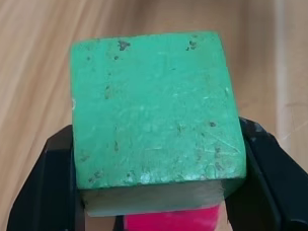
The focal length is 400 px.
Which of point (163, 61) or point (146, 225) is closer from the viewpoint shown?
point (163, 61)

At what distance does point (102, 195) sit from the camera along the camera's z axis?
0.314ft

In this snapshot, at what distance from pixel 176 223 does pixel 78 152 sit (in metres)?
0.095

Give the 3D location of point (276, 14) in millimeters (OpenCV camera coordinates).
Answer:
(86, -72, 299)

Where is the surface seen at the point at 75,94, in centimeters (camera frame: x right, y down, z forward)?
(-1.9, -0.5, 9.7)

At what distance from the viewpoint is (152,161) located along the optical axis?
92 millimetres

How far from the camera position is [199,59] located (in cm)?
10.3

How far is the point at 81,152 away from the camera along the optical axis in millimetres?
92

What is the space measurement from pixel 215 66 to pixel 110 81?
2.6cm

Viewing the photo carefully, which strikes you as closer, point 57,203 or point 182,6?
point 57,203

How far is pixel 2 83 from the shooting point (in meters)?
0.250

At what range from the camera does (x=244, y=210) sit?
0.100 metres

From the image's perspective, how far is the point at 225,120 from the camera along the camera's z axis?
9.8cm

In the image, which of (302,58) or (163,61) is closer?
(163,61)

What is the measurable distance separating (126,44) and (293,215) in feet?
0.181

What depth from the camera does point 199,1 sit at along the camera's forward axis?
0.302 meters

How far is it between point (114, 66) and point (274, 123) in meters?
0.167
